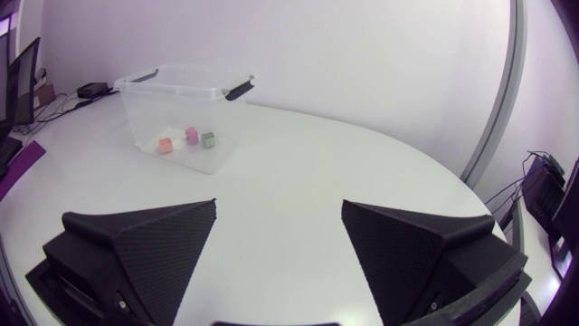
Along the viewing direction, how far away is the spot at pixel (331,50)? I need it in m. 0.576 meters
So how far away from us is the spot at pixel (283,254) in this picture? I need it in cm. 26.6 centimeters
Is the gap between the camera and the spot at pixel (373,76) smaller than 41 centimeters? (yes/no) no
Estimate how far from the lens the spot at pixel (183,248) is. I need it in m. 0.067 meters
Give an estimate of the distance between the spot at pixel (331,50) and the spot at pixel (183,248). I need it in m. 0.652 meters
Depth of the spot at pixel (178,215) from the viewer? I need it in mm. 66 millimeters
